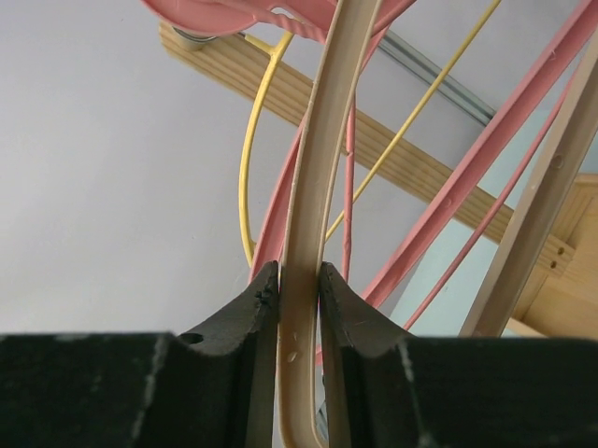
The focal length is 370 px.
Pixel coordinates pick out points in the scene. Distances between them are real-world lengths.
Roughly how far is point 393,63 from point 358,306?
0.729 metres

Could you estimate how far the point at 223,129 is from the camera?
2.194 ft

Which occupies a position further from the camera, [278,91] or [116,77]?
[116,77]

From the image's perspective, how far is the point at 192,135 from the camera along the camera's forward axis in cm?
65.9

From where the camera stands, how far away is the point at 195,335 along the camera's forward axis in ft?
0.246

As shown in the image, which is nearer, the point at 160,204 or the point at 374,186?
the point at 160,204

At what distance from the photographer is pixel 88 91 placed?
603 mm

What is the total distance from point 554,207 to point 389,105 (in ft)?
2.100

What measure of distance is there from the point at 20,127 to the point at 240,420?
2.384 ft

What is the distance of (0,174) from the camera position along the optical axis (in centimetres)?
60.1

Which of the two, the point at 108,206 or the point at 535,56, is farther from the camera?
the point at 108,206

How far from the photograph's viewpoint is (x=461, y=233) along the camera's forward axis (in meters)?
0.719

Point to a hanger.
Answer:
(318, 168)

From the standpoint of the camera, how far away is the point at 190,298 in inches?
28.76

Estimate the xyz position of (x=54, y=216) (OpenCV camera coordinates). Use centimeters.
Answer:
(-43.6, -1.8, 63.5)

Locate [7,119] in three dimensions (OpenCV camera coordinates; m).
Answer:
(-0.479, -0.173, 0.587)

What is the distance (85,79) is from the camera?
0.598 m

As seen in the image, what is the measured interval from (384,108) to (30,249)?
711 millimetres
